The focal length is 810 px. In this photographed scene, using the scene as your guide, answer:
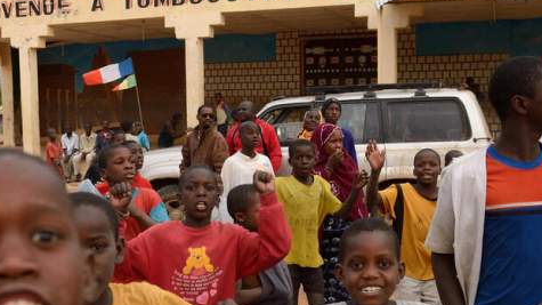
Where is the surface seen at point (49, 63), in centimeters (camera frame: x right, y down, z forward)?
(-633, -255, 2300)

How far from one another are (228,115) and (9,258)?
15829mm

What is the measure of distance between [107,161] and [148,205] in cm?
54

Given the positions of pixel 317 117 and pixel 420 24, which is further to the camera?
pixel 420 24

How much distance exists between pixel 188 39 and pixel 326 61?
4.50 m

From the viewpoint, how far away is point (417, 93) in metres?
9.66

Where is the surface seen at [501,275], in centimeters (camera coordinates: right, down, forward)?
(84, 45, 300)

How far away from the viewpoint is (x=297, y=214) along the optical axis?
18.6 feet

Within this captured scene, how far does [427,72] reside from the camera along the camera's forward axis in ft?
62.6

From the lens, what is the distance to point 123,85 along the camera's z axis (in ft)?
53.8

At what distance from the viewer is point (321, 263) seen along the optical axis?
224 inches

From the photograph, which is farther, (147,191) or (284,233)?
(147,191)

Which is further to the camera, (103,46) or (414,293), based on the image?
(103,46)

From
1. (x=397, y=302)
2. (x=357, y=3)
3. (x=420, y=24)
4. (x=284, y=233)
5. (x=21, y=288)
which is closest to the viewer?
(x=21, y=288)

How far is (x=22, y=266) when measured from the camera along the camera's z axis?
109 cm

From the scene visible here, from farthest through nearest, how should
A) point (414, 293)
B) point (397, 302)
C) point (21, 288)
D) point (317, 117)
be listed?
point (317, 117)
point (414, 293)
point (397, 302)
point (21, 288)

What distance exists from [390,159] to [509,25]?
32.5ft

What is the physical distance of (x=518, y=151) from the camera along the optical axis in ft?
10.2

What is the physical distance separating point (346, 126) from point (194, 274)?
640 cm

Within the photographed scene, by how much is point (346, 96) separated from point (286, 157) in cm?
114

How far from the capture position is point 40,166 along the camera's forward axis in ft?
4.00

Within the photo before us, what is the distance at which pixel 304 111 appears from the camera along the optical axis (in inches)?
406

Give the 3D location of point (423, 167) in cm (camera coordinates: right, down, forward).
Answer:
(98, 10, 533)
